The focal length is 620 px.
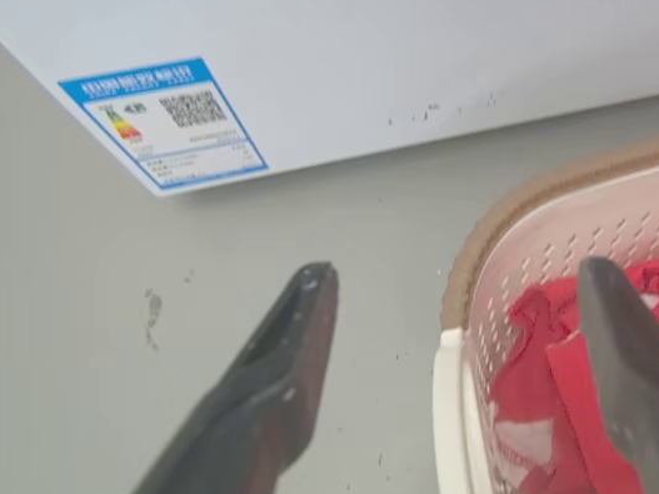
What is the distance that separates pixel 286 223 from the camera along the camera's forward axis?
0.438 meters

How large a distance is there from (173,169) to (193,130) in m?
0.043

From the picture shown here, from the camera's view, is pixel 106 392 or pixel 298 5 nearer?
pixel 298 5

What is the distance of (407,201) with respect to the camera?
42.2cm

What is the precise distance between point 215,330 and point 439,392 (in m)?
0.233

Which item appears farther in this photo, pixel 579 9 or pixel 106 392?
pixel 106 392

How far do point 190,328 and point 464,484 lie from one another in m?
0.263

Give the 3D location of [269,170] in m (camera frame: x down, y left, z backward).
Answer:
(-0.049, 0.036, -0.413)

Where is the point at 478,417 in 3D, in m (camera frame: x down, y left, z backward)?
(0.059, -0.051, -0.208)

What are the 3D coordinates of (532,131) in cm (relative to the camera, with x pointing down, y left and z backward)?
(-8.2, -14.1, -41.5)

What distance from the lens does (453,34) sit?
313 millimetres

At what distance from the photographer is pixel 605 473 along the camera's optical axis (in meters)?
0.252

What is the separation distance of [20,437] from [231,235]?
0.175m

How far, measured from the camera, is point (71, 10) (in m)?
0.282

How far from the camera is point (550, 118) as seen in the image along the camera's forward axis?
0.415m

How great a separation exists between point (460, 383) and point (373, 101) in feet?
0.649

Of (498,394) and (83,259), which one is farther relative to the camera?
(83,259)

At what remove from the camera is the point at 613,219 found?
0.272 m

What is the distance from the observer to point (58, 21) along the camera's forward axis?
0.287 metres

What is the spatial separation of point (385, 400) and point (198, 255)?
164mm

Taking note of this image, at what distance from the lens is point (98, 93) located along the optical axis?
1.087 feet
